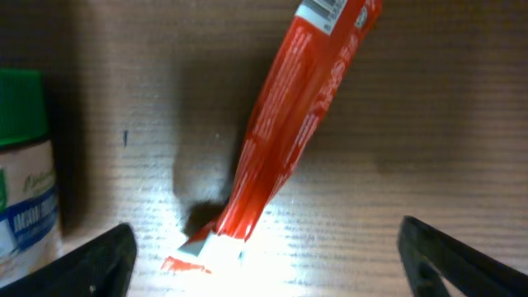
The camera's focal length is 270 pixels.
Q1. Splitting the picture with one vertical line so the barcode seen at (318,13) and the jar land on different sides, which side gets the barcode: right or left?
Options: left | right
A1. right

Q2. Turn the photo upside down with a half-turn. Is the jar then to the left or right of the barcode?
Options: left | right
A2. right

